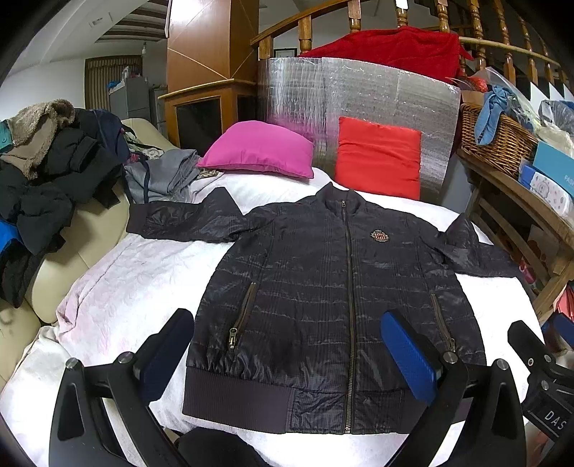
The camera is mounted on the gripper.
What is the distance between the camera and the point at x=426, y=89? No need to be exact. 70 centimetres
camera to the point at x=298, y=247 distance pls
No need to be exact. 47 centimetres
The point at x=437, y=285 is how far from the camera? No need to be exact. 35 centimetres
